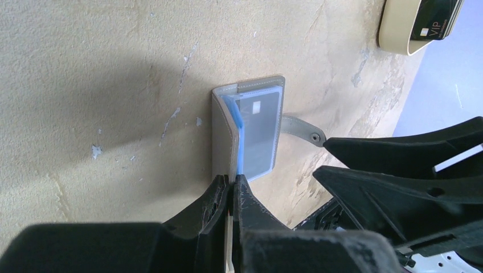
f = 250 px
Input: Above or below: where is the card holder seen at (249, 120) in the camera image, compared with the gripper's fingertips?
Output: above
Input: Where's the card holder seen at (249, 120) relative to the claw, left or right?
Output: right
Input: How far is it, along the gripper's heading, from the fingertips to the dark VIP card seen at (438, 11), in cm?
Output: 30.9
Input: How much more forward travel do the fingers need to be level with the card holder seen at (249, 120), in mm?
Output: 75
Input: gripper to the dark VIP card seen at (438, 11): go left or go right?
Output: right
